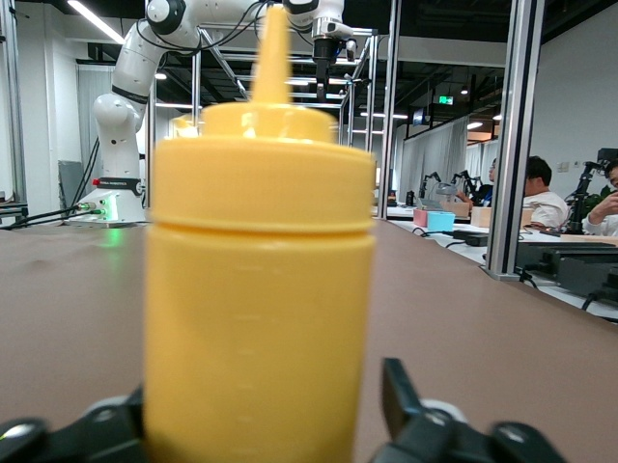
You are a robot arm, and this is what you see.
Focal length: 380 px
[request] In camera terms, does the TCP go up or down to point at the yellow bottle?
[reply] up
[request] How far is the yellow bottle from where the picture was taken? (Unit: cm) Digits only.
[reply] 7.8
